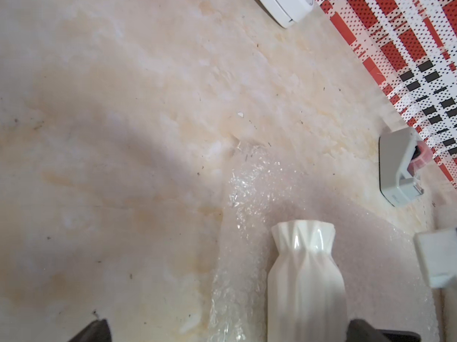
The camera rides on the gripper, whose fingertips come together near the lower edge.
What's the z-distance of the vase at [305, 281] from the camera in millimetres? 185
Sideways distance, fingertips to the vase at [305, 281] in millimetres? right by 58
